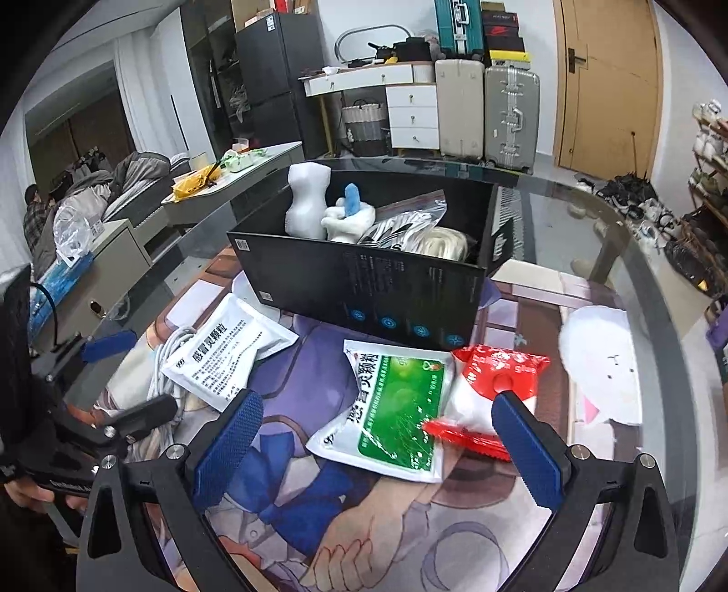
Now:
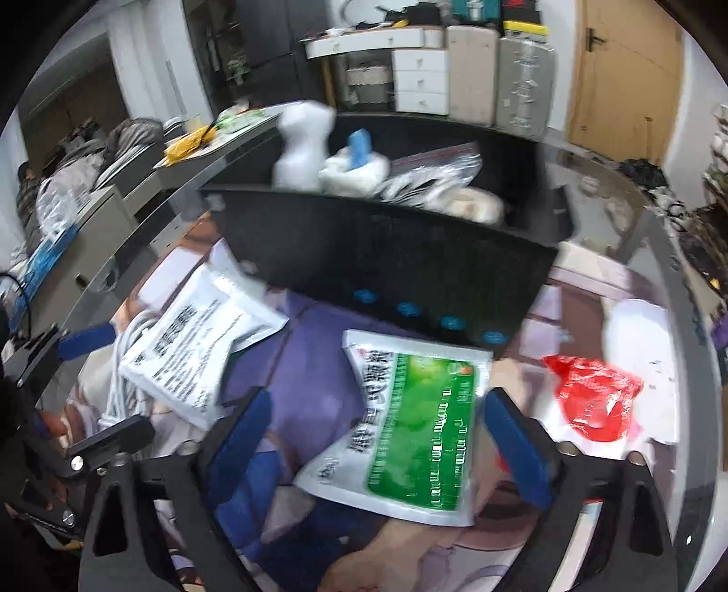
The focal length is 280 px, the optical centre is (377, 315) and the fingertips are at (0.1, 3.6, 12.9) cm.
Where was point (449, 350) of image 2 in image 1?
[422, 353]
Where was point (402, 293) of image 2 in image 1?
[385, 311]
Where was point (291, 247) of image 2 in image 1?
[299, 281]
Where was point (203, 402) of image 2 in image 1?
[234, 395]
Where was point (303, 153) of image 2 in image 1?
[308, 204]
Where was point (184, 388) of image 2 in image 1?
[218, 384]
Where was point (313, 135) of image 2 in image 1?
[315, 189]
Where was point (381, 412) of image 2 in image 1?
[368, 394]
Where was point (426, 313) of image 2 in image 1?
[403, 324]
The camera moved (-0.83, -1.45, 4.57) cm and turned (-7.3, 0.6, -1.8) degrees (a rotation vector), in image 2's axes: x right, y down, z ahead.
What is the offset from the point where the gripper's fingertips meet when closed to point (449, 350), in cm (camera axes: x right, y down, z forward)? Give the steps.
In image 1: (422, 353)
Lens distortion: small
Corrected for the turn = (422, 353) rotated by (7.3, -0.6, 1.8) degrees = (418, 318)
Shift in y = 318 − 350 = -32 px
Pixels from centre = 318 − 315 = 3 px
Depth = (focal length × move down − pixels from centre × move ahead) / shift = (280 × (-1.45) − 3 × 4.57) / (-32) = (-406 − 13.71) / (-32) = -419.71 / (-32) = 13.1 cm
Right of the camera = (x − centre x) × depth / focal length = (449 − 377) × 13.1 / 280 = 3.4 cm
Down from the camera = (y − centre y) × depth / focal length = (350 − 315) × 13.1 / 280 = 1.6 cm
Offset = (right, down, depth) − fingertips = (3.4, 1.6, 13.1) − (0.1, 3.6, 12.9) = (3.3, -2.0, 0.2) cm
Between the fingers? no
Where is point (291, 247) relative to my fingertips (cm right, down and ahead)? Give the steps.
In image 1: (299, 281)
Lens distortion: small
Corrected for the turn = (299, 281) rotated by (7.3, -0.6, 1.8) degrees = (296, 241)
Shift in y = 241 − 247 = -6 px, too small to triangulate
Depth ≈ 13.0 cm
Right of the camera ≈ -4.2 cm
Down from the camera ≈ -3.3 cm
Offset = (right, down, depth) − fingertips = (-4.2, -3.3, 13.0) − (0.1, 3.6, 12.9) = (-4.3, -6.9, 0.1) cm
Between the fingers? no
